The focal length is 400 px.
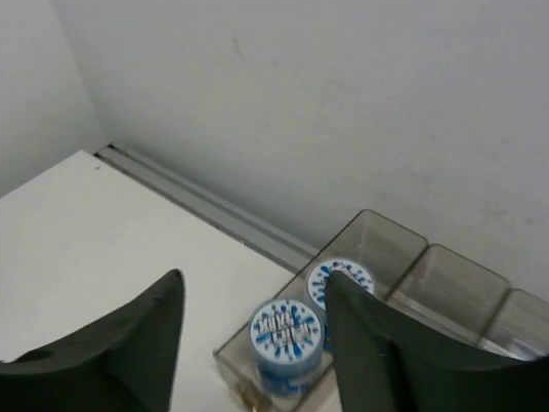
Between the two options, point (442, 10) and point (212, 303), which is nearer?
point (442, 10)

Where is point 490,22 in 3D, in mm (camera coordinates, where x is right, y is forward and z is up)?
(142, 272, 121)

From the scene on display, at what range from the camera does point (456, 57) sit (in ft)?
0.976

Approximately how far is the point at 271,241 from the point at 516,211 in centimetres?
26.8

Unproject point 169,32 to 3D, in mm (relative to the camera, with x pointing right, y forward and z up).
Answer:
(-125, 483, 207)

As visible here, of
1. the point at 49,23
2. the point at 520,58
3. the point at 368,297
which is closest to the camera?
the point at 368,297

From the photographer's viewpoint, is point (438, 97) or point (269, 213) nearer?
point (438, 97)

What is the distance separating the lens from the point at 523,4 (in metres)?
0.256

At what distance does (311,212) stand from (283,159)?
0.249 ft

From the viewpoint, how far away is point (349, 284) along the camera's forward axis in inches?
4.99

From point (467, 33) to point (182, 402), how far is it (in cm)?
37.4

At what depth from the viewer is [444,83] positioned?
1.029ft

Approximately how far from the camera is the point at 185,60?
494 mm

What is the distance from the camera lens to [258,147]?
19.70 inches

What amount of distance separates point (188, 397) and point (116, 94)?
0.495 metres

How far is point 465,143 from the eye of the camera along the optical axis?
331mm

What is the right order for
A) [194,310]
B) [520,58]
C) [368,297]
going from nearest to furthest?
[368,297]
[520,58]
[194,310]

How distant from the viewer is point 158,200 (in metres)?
0.552

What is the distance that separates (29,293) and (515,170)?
1.646 ft

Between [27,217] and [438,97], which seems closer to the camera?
[438,97]

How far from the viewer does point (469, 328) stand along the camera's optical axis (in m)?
0.405

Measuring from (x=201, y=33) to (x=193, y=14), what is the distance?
0.78 inches

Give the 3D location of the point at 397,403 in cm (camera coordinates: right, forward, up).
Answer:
(2.3, 7.4, -3.7)
